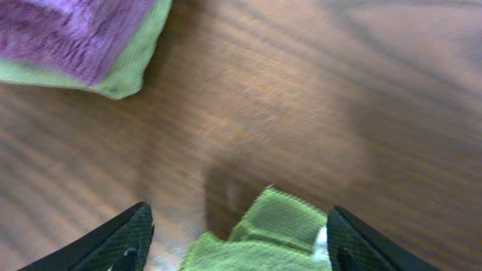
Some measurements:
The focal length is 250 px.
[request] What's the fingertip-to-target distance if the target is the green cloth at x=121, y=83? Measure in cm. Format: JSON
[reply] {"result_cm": 10.3}
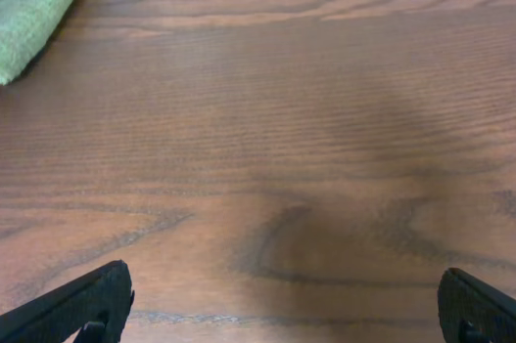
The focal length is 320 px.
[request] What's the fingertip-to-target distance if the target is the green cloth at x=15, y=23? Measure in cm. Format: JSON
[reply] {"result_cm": 33.5}
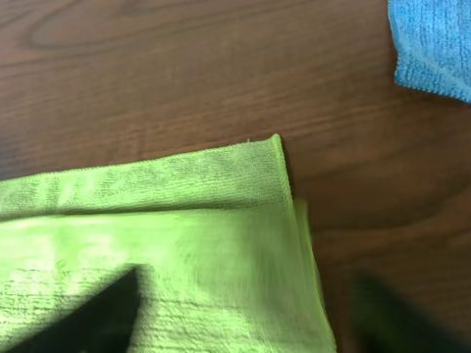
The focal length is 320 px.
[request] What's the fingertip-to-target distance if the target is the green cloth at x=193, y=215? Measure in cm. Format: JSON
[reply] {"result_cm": 9.2}
